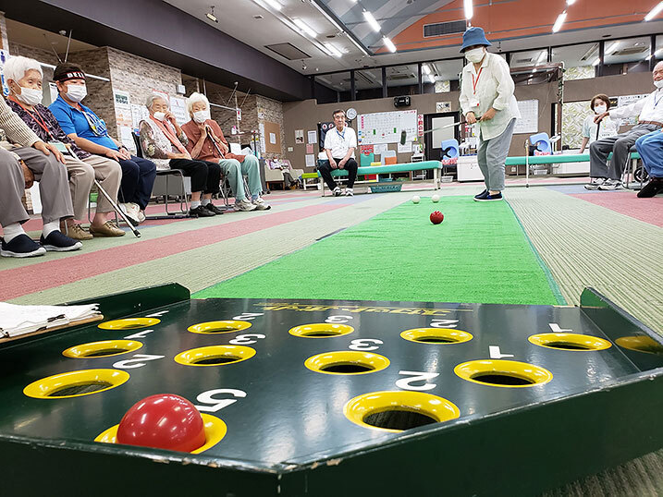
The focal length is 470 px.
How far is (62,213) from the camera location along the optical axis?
2.85 meters

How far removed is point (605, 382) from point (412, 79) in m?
18.7

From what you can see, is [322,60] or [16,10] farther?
[322,60]

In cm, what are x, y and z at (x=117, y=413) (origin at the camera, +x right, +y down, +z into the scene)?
(-26, 20, 57)

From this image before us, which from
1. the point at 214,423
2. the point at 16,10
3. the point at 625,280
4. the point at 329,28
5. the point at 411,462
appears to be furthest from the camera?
the point at 329,28

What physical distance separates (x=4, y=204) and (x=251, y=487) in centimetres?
281

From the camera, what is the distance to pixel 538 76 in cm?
1321

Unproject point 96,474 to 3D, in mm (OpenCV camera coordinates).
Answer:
(-198, 191, 401)

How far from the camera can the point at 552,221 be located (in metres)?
2.93

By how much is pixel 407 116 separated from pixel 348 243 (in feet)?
43.9

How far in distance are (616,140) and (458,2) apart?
7803 millimetres

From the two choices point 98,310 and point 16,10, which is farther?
point 16,10

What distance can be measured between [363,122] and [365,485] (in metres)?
15.7

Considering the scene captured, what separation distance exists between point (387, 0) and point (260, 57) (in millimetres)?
3837

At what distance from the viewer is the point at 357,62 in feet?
46.4

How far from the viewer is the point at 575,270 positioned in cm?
155

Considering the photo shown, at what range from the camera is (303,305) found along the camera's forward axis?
3.56ft

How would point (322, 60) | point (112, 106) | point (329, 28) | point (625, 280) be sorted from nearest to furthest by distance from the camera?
point (625, 280) < point (112, 106) < point (329, 28) < point (322, 60)

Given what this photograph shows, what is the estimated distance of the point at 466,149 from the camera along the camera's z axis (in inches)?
444

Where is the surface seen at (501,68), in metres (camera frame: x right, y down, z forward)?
(1.56, -1.65, 4.35)

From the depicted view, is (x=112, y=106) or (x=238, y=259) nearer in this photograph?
(x=238, y=259)

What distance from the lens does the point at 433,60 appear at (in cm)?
1432

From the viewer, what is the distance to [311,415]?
1.73ft
